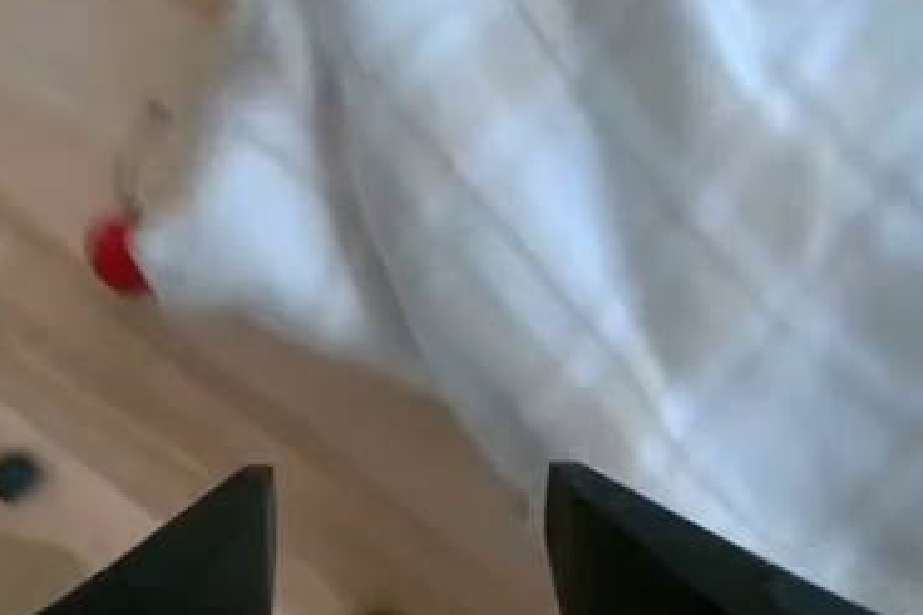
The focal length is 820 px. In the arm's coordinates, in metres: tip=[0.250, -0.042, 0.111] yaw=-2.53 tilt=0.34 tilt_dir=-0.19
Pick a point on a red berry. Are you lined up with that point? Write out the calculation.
Red berry: at (116, 254)
Spot straight below the gripper: (472, 399)
Gap right in the picture: about -0.098 m
Gap up in the picture: about 0.033 m
Picture right, in the arm's axes = (cos(yaw), sin(yaw)) = (cos(-2.53), sin(-2.53)) = (-0.819, -0.574)
Picture up, in the arm's axes = (-sin(yaw), cos(yaw)) = (0.574, -0.819)
Move = gap right * picture right + gap up * picture up = -0.098 * (-0.819, -0.574) + 0.033 * (0.574, -0.819) = (0.099, 0.029) m
Goal = tip + move = (0.250, -0.042) + (0.099, 0.029) = (0.349, -0.013) m
Distance to move = sqrt(0.099^2 + 0.029^2) = 0.103 m
Lined up (within 0.02 m)? 0.103 >= 0.02, so no
